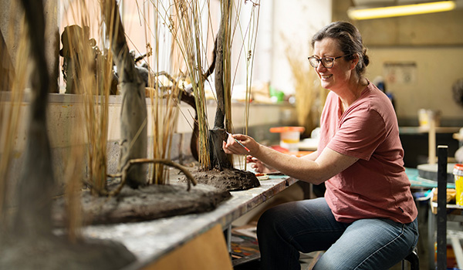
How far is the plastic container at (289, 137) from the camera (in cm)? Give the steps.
Opposite edges: (269, 130), (304, 130)
Real size ≈ 27.1 cm
Size in the image = 304 − 269 = 35 px
Focal length ≈ 420 px
Depth = focal length × real size / size in the image = 420 × 27.1 / 35 = 325.2 cm
